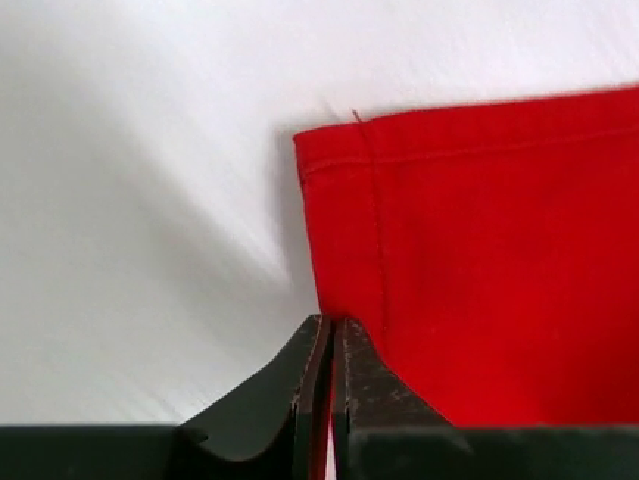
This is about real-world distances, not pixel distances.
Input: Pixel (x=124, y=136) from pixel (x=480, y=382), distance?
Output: approx. 0.120 m
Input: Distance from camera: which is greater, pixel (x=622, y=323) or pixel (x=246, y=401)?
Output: pixel (x=622, y=323)
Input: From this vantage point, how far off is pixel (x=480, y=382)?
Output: approx. 0.162 m
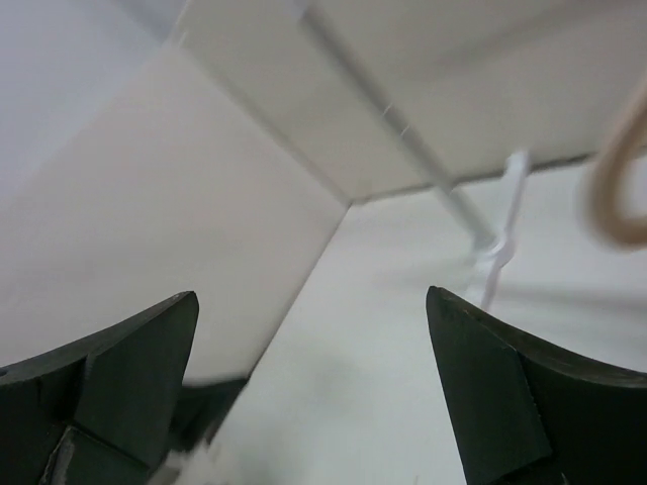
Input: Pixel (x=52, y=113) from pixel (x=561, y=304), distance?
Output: approx. 0.904 m
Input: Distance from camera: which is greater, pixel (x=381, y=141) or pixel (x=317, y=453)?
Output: pixel (x=381, y=141)
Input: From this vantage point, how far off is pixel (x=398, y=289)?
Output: approx. 0.715 m
